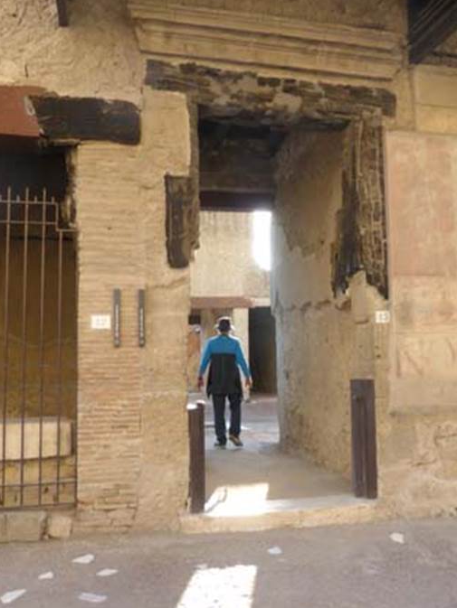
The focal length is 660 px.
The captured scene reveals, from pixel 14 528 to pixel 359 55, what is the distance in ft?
15.4

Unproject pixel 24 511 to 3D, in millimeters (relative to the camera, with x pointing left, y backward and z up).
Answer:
(1477, -4928, -1516)

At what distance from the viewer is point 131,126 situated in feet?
17.0

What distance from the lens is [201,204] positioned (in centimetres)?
868

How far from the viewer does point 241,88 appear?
18.0 ft

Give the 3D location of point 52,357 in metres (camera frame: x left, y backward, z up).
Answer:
(1.90, -7.30, -0.58)

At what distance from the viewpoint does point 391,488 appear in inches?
213

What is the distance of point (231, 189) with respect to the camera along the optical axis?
26.8 feet

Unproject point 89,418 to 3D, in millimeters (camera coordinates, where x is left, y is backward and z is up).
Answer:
(1031, -4992, -854)

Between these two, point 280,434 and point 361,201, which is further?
point 280,434

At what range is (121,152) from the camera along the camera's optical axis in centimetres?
521

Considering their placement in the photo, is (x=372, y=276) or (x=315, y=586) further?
(x=372, y=276)

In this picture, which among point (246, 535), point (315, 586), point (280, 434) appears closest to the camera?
point (315, 586)

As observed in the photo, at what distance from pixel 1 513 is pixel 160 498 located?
1133 millimetres

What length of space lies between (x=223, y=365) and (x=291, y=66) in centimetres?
386

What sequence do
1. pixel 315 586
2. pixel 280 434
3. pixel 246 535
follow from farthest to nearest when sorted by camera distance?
1. pixel 280 434
2. pixel 246 535
3. pixel 315 586

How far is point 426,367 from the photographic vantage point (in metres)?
5.55

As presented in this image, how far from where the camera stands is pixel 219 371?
26.7ft

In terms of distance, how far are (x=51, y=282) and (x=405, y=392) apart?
13.3 ft

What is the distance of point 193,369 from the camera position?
847 inches

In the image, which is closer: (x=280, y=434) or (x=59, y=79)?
(x=59, y=79)

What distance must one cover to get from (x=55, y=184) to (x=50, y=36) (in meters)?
2.47

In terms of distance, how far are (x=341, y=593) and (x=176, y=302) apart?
247 centimetres
